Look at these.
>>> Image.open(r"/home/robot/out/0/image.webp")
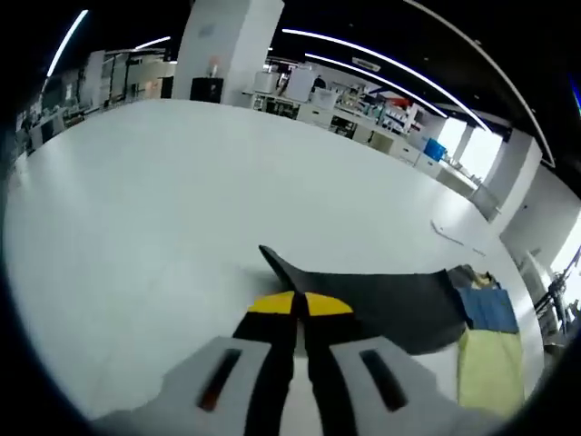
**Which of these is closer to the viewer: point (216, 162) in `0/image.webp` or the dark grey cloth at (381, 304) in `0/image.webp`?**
Going with the dark grey cloth at (381, 304) in `0/image.webp`.

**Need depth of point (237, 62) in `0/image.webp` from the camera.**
It's about 169.4 centimetres away.

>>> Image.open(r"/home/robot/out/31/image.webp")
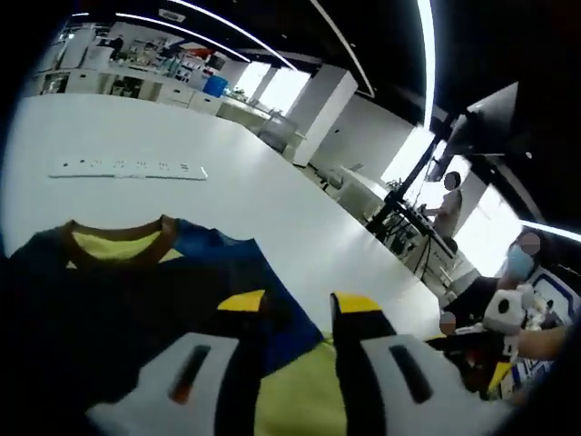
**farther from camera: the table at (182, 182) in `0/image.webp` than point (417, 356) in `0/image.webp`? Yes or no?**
Yes.

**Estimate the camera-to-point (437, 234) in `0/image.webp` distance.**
Somewhere near 37.8 centimetres.

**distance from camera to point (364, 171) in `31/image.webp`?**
Point (364, 171) in `31/image.webp` sits about 443.6 centimetres away.

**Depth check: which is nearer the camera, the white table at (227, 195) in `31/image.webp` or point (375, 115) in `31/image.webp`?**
Should be the white table at (227, 195) in `31/image.webp`.

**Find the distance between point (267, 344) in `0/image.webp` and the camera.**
That's 6.2 centimetres.

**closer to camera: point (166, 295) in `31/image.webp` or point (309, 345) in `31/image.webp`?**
Point (166, 295) in `31/image.webp` sits closer.

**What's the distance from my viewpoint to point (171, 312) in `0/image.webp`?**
Somewhere near 12.9 centimetres.

